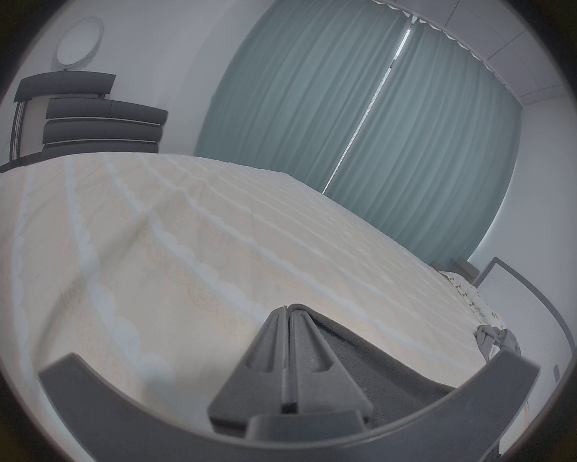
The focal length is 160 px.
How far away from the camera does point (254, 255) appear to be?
175 mm

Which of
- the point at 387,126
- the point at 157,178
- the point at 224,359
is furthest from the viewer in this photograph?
the point at 387,126

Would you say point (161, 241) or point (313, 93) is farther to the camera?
point (313, 93)

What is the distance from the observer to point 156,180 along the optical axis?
0.20 metres

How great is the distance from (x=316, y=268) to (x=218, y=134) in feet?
6.38

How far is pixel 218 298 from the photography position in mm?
108

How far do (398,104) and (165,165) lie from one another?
1620 millimetres

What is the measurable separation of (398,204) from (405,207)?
7.4 cm

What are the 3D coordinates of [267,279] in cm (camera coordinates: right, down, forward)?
(-2.0, 4.8, 15.2)

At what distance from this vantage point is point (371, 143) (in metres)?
1.09

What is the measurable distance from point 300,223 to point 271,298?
224 millimetres

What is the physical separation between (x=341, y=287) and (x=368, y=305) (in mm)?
47

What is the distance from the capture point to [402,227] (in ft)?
3.89

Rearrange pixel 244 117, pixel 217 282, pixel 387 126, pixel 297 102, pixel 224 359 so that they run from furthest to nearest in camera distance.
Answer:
pixel 244 117 → pixel 297 102 → pixel 387 126 → pixel 217 282 → pixel 224 359

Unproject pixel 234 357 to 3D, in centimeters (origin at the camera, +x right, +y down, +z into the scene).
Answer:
(-3.3, 7.8, 7.8)

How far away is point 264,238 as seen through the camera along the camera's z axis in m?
0.22

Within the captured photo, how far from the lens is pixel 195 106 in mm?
1282

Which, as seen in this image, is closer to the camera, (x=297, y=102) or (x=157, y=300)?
(x=157, y=300)

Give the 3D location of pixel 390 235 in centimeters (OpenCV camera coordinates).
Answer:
(91.1, 4.3, 123.5)

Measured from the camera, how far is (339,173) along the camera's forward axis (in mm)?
1249

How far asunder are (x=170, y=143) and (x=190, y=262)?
81.19 inches

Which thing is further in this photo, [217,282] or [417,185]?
[417,185]

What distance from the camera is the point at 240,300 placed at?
0.381 feet
